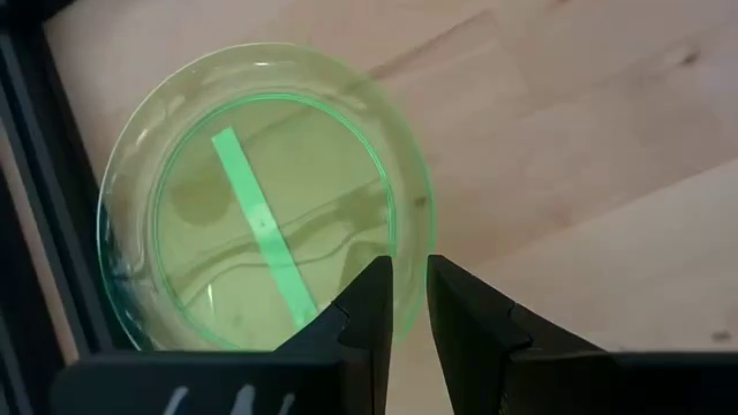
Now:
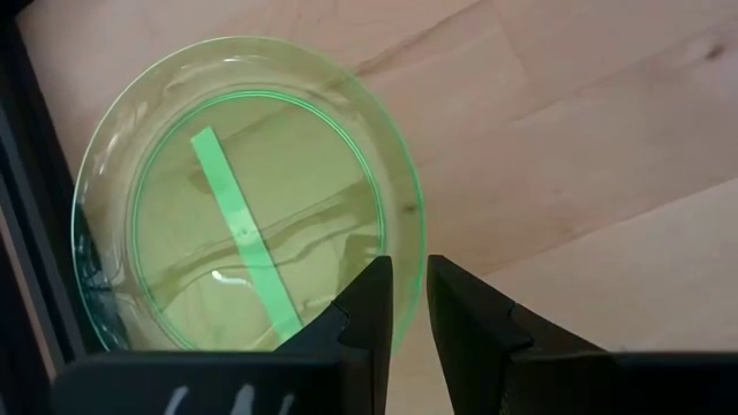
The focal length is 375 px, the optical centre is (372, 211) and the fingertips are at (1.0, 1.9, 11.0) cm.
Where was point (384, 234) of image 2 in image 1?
[395, 230]
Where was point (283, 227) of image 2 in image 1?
[300, 220]
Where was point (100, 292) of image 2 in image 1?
[124, 280]
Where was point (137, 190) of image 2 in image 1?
[159, 186]
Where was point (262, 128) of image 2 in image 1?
[281, 128]
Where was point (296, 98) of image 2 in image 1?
[315, 101]
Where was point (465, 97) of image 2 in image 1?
[469, 100]
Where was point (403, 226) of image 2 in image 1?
[414, 219]
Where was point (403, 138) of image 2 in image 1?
[414, 138]
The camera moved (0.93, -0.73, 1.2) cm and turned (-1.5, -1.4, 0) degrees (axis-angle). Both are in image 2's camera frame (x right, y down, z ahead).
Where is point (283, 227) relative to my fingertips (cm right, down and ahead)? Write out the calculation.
Match in image 1: (300, 220)
Lens distortion: small
Without the rotation = (300, 220) rotated by (1.5, 1.4, 0) degrees = (309, 210)
Shift in x = 309 - 283 = 26 px
Pixels from centre = 309 - 372 = -63 px
Depth = (focal length * move right - pixels from centre * move ahead) / shift = (375 * 0.93 - (-63) * 1.2) / 26 = (348.75 - (-75.6)) / 26 = 424.35 / 26 = 16.3 cm
Right of the camera = (x - centre x) * depth / focal length = (283 - 372) * 16.3 / 375 = -3.9 cm
Down from the camera = (y - centre y) * depth / focal length = (227 - 211) * 16.3 / 375 = 0.7 cm
Offset = (right, down, depth) - fingertips = (-3.9, 0.7, 16.3) - (1.0, 1.9, 11.0) = (-4.9, -1.2, 5.3) cm
Would the fingertips close on that exact spot? no
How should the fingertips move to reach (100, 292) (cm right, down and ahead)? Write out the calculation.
Match in image 1: (124, 280)
Lens distortion: small
Without the rotation = (124, 280) rotated by (1.5, 1.4, 0) degrees = (138, 269)
Shift in x = 138 - 100 = 38 px
Pixels from centre = 138 - 372 = -234 px
Depth = (focal length * move right - pixels from centre * move ahead) / shift = (375 * 0.93 - (-234) * 1.2) / 38 = (348.75 - (-280.8)) / 38 = 629.55 / 38 = 16.6 cm
Right of the camera ≈ -12.2 cm
Down from the camera ≈ 3.6 cm
Offset = (right, down, depth) - fingertips = (-12.2, 3.6, 16.6) - (1.0, 1.9, 11.0) = (-13.2, 1.7, 5.6) cm
Would the fingertips close on that exact spot? no
